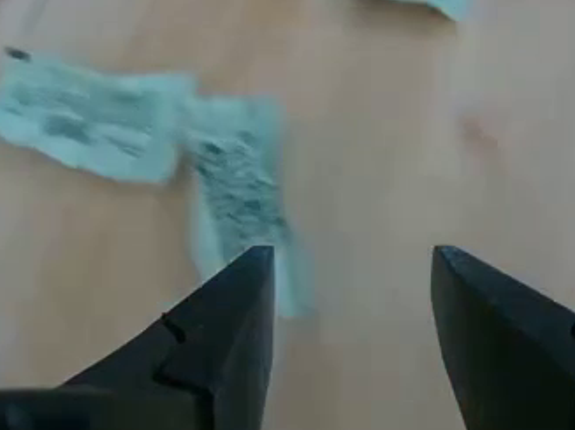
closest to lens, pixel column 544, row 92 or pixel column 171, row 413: pixel column 171, row 413
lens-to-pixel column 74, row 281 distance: 148 mm
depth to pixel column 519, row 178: 142 mm
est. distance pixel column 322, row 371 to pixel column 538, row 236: 62 mm
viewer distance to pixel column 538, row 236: 138 mm
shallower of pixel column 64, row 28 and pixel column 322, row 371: pixel column 322, row 371
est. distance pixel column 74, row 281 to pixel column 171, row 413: 107 mm
